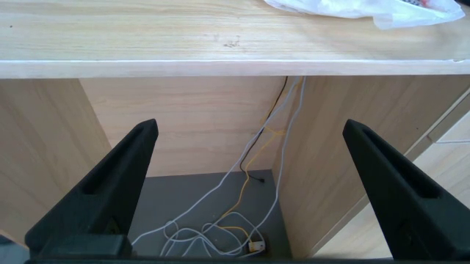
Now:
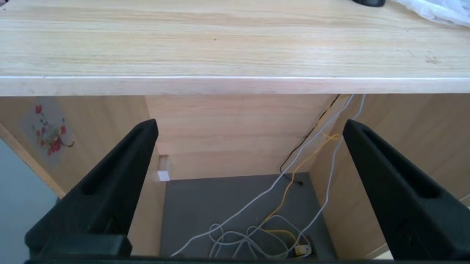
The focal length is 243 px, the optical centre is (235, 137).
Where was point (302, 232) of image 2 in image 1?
[256, 228]
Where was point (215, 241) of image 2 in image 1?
[169, 238]
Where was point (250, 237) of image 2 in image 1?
[205, 234]
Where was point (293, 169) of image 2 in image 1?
[254, 166]
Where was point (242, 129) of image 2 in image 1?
[192, 126]
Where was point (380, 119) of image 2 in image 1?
[316, 113]
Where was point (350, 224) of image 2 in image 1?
[299, 221]
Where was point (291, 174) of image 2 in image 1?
[254, 171]
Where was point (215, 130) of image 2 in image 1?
[164, 127]
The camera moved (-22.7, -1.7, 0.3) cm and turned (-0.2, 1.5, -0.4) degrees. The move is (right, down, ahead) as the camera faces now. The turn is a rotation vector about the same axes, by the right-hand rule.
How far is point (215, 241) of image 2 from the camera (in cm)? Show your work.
Same point in image 1: (169, 238)
Lens distortion: small
With the camera's turn undone = (169, 238) rotated by (0.2, -1.5, 0.4) degrees = (162, 237)
Shift in x = 162 − 215 = -53 px
Pixels from centre = 162 − 235 = -73 px
Depth = (focal length × move right − pixels from centre × move ahead) ÷ shift = (243 × (-22.7) − (-73) × 0.3) ÷ (-53) = (-5516.1 − (-21.9)) ÷ (-53) = -5494.2 ÷ (-53) = 103.7 cm
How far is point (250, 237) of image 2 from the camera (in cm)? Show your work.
Same point in image 1: (205, 234)
Lens distortion: small
With the camera's turn undone = (205, 234) rotated by (0.2, -1.5, 0.4) degrees = (198, 233)
Shift in x = 198 − 250 = -52 px
Pixels from centre = 198 − 235 = -37 px
Depth = (focal length × move right − pixels from centre × move ahead) ÷ shift = (243 × (-22.7) − (-37) × 0.3) ÷ (-52) = (-5516.1 − (-11.1)) ÷ (-52) = -5505 ÷ (-52) = 105.9 cm
